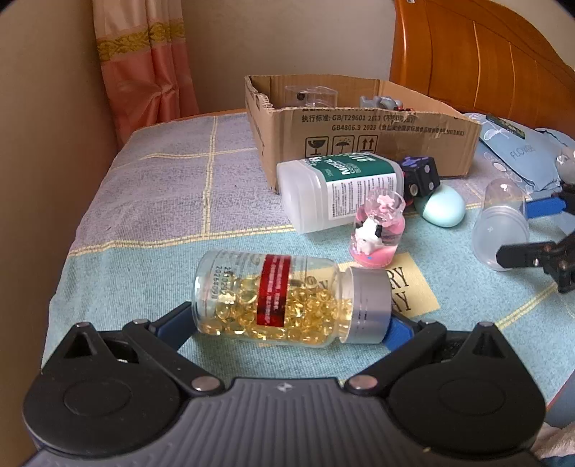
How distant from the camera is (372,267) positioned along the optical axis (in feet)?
0.565

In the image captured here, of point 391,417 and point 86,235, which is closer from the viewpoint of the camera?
point 391,417

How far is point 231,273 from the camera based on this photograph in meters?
0.119

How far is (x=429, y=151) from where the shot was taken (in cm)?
23.6

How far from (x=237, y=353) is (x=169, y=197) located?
6.43 inches

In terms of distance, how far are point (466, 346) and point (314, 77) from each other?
17.17 inches

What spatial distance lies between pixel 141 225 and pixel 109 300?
0.242 ft

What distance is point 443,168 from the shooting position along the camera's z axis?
0.258 metres

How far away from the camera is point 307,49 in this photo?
76.3cm

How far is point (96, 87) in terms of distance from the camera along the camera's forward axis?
0.459 meters

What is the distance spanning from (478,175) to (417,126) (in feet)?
0.543

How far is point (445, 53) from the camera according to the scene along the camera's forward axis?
63.2 centimetres

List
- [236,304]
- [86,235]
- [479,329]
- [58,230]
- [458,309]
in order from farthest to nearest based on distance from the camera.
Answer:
[58,230] > [86,235] > [458,309] > [236,304] > [479,329]

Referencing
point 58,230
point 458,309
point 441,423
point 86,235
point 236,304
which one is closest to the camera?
point 441,423

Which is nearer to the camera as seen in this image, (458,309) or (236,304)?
(236,304)

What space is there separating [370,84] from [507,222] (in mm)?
372

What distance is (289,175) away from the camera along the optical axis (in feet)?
0.607

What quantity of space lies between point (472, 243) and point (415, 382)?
0.612ft

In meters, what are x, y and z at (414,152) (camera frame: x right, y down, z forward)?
(0.128, -0.089, 0.234)

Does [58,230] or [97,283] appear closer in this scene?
[97,283]

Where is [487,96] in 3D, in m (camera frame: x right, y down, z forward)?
(0.817, -0.586, 0.725)

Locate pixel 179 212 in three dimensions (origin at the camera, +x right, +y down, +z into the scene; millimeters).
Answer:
(-91, -25, 218)

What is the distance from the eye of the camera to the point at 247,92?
30.9cm
